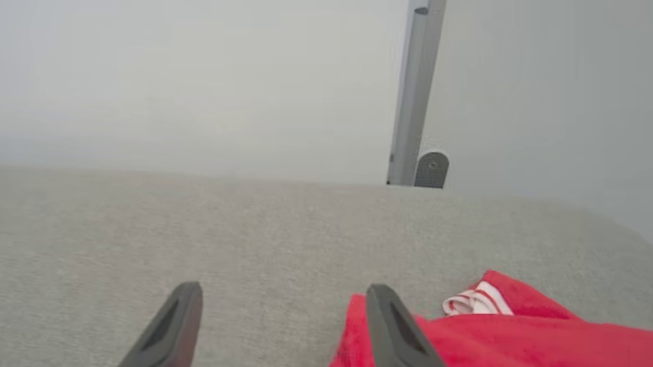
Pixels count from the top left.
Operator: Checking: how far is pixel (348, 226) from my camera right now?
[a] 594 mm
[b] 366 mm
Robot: b
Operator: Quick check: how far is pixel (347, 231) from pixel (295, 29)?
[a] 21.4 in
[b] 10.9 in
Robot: b
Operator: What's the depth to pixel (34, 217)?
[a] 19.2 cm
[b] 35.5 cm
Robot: b
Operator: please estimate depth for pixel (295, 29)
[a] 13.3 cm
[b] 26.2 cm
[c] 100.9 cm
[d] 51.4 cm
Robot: d
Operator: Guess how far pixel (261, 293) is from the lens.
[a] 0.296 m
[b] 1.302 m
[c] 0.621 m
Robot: a
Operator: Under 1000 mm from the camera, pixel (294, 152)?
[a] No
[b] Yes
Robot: b
